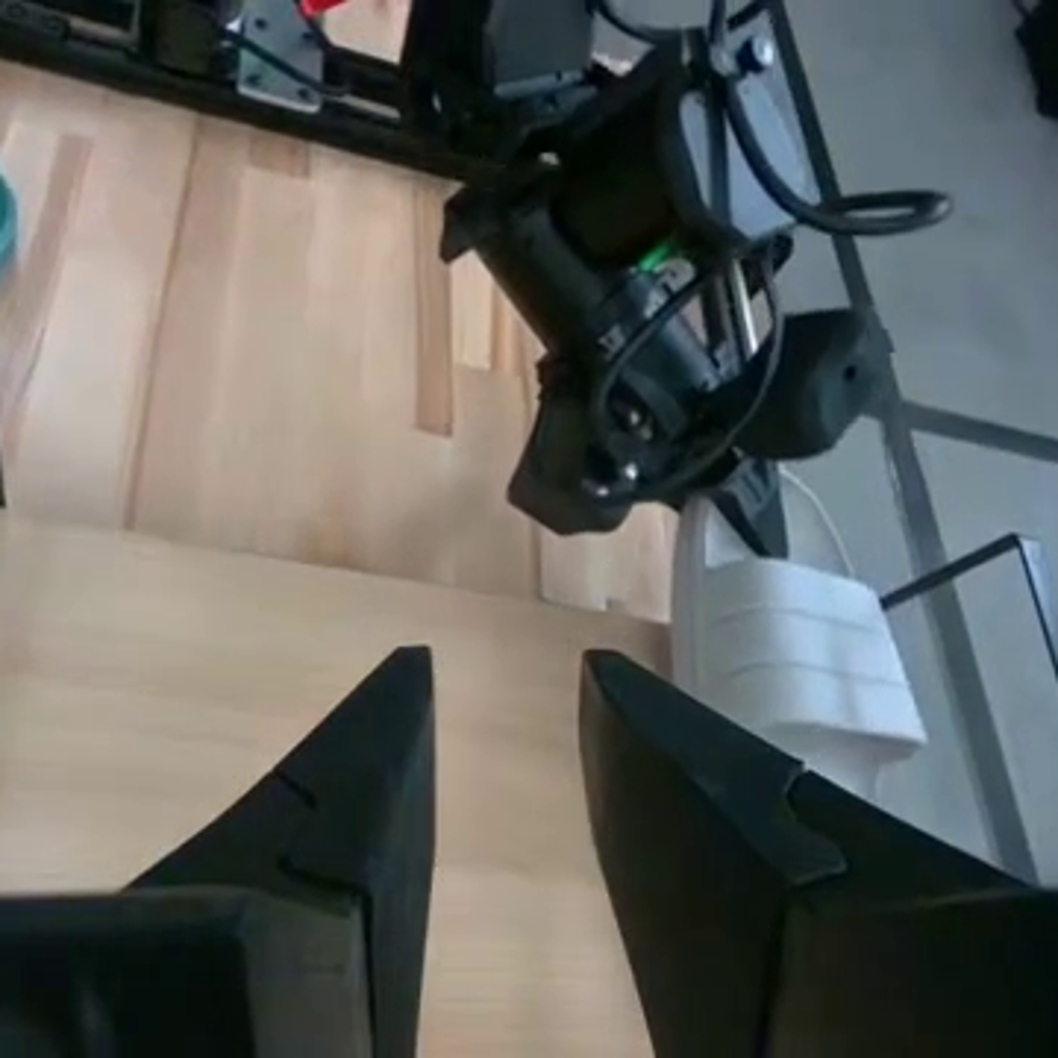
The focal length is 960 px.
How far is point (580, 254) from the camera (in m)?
0.371
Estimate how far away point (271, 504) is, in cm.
48.0
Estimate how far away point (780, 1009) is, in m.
0.064
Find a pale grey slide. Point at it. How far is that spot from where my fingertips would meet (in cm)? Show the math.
Where the fingertips would meet: at (529, 686), depth ~ 10.9 cm
Pale grey slide: at (797, 653), depth ~ 39.4 cm
Forward = object depth - fingertip depth = 39.4 - 10.9 = 28.5 cm
Right of the fingertips ~ 13.8 cm
Down from the fingertips ~ 3.5 cm
Straight-line distance = sqrt(forward**2 + right**2 + down**2) = sqrt(28.5**2 + 13.8**2 + 3.5**2) = 31.9 cm
